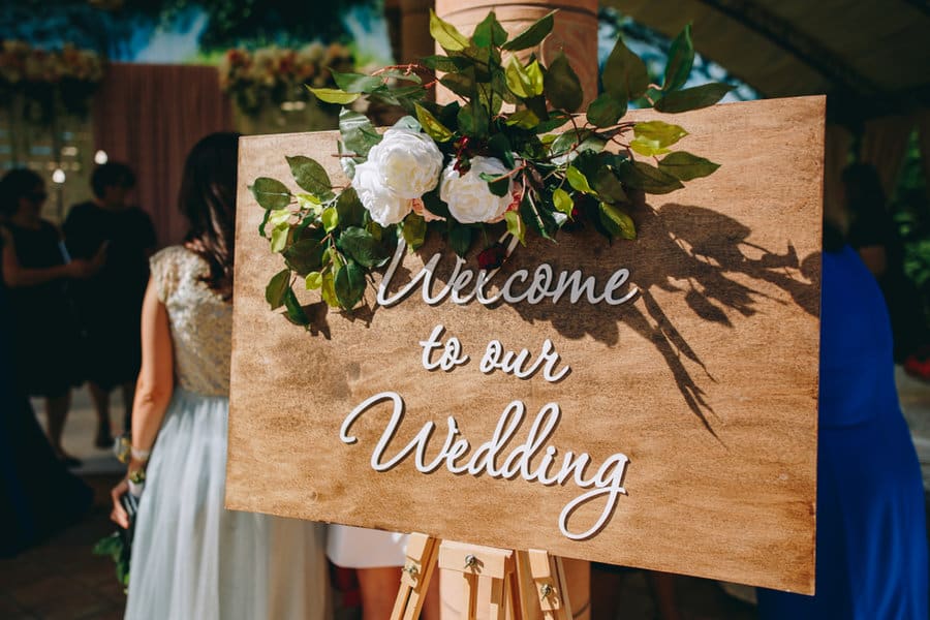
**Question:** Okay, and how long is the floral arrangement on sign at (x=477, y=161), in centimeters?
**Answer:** ~60.7 cm.

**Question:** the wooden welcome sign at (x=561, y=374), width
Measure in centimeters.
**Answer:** ~75.2 cm.

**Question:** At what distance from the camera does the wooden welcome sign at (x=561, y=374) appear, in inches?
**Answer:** ~46.5 in.

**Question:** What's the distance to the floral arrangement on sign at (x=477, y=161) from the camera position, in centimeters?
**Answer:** ~114.1 cm.

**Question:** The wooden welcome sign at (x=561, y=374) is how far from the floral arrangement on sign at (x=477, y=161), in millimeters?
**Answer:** ~289 mm.

